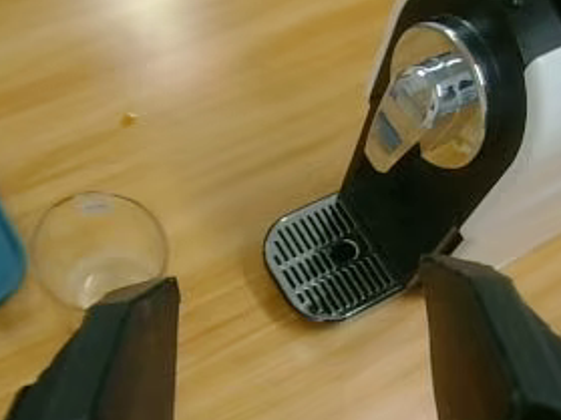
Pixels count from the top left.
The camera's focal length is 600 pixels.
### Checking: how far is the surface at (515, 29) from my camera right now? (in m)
Roughly 0.249 metres

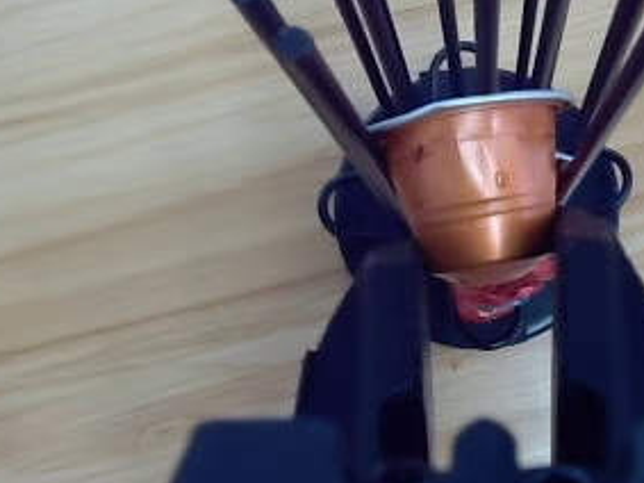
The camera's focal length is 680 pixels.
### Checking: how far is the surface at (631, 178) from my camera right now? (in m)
Roughly 0.240 metres

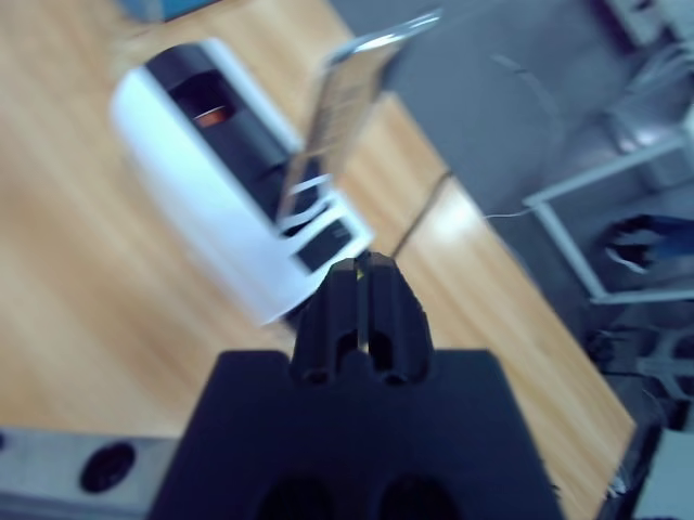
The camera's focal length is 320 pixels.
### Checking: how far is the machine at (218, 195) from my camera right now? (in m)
Roughly 0.223 metres

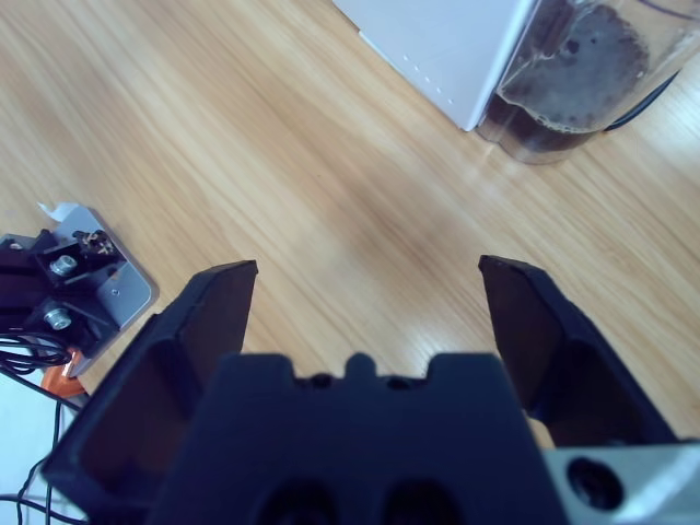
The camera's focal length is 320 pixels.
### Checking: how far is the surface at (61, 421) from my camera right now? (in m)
Roughly 0.277 metres

